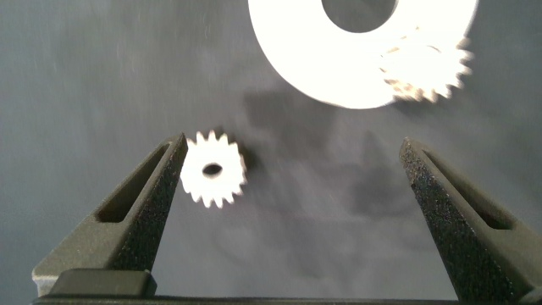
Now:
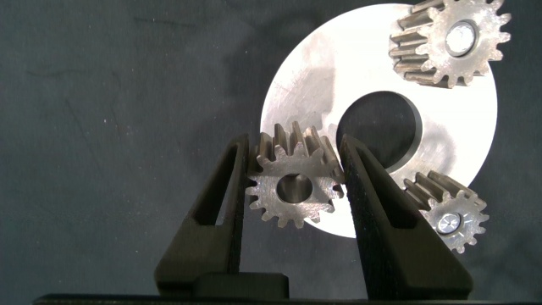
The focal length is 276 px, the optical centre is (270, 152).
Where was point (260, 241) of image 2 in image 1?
[246, 112]
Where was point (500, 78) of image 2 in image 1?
out of view
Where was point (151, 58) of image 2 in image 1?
out of view
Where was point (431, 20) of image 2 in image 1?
out of view
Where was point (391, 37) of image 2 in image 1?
out of view
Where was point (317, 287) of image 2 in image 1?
[302, 171]
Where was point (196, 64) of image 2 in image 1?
out of view
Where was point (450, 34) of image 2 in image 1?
out of view
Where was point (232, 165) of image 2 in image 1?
on the gripper
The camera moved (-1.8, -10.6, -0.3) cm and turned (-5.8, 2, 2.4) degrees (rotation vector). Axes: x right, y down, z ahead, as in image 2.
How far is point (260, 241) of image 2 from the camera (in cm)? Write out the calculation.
Same point in image 1: (246, 112)
Lens distortion: small
With the camera's turn undone = (246, 112) rotated by (5.8, -2, -2.4) degrees = (233, 84)
Disparity in y = 84 - 241 = -157 px
Pixels from centre = 84 - 152 = -68 px
Depth = (focal length × move down - pixels from centre × move ahead) / disparity = (276 × (-10.6) - (-68) × (-0.3)) / (-157) = (-2925.6 - 20.4) / (-157) = -2946 / (-157) = 18.8 cm
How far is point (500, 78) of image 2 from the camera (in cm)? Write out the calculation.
Same point in image 1: out of view, so can't triangulate
Depth ≈ 16.2 cm
